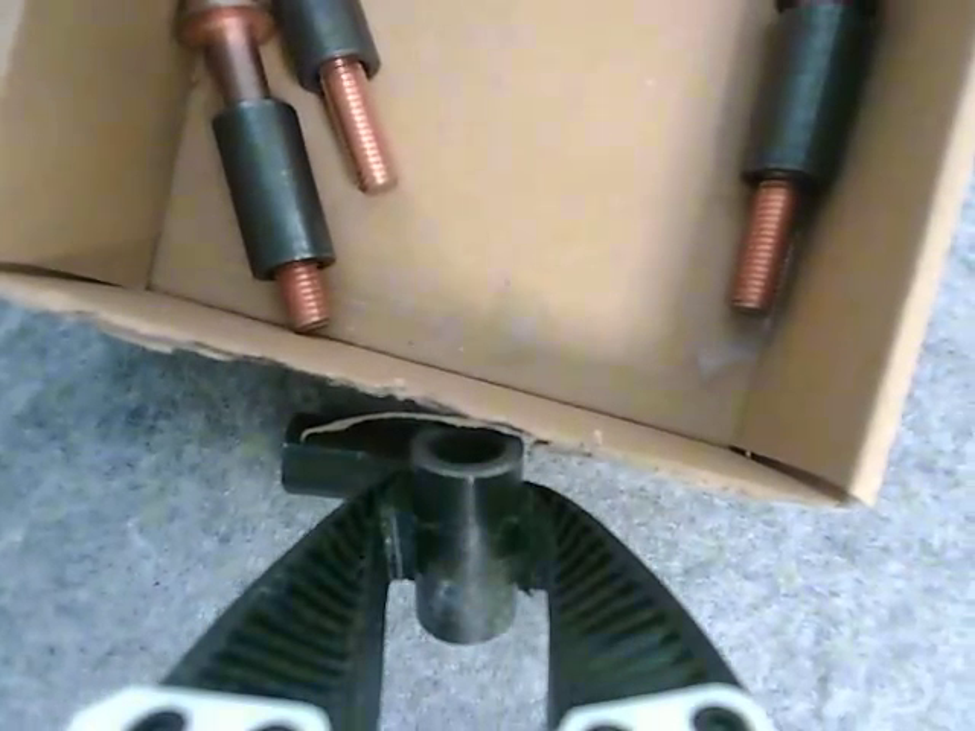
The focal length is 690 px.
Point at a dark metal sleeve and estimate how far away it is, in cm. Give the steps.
Pixel: (259, 133)
Endpoints: (249, 102), (292, 260)
Apparent size = sqrt((292 - 249)^2 + (260 - 102)^2) = 164 px
Real size: about 3.4 cm
Distance from the camera = focal length * real size / apparent size = 690 * 3.4 / 164 = 14.3 cm
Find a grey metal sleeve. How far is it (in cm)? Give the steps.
Pixel: (824, 41)
Endpoints: (766, 85), (856, 106)
Apparent size = sqrt((856 - 766)^2 + (106 - 85)^2) = 92 px
Real size: about 1.9 cm
Distance from the camera = focal length * real size / apparent size = 690 * 1.9 / 92 = 14.2 cm
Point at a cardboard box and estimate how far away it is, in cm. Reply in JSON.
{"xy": [537, 285], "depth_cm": 16.1}
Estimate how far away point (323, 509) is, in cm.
16.3
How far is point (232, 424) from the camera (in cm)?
16.3
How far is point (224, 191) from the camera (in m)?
0.162
